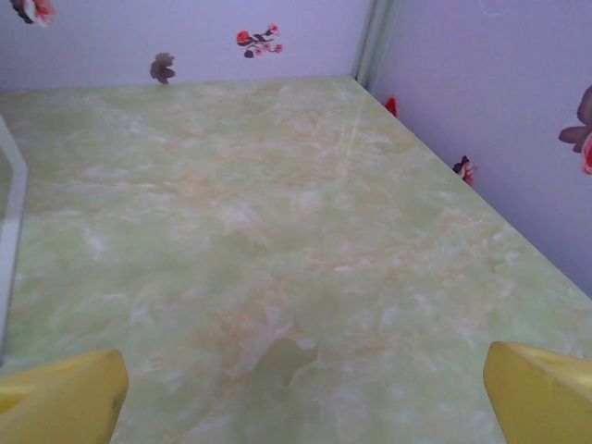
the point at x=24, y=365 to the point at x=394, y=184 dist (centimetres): 36
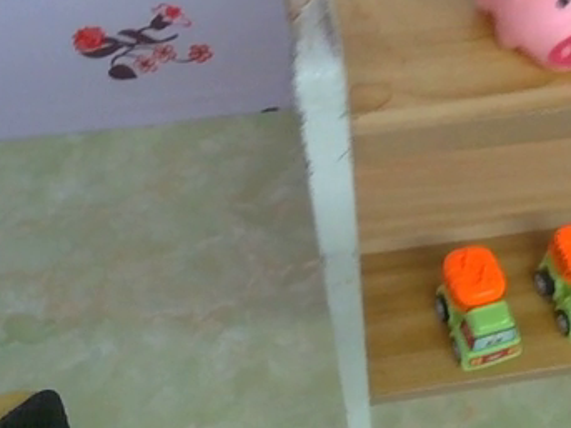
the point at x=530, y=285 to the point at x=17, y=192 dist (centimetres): 48
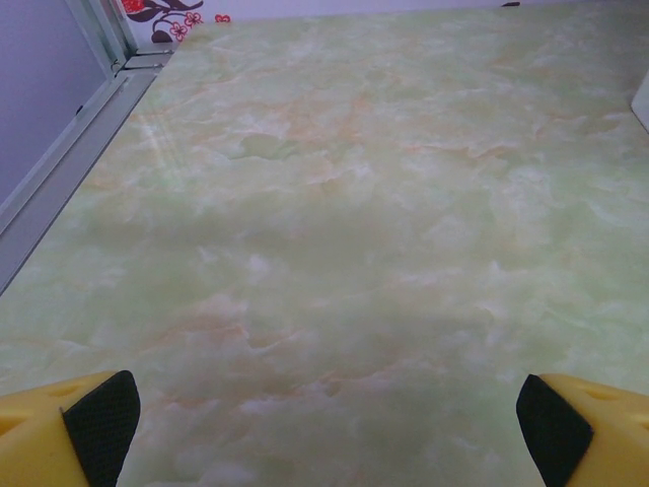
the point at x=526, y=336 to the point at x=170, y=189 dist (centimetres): 21
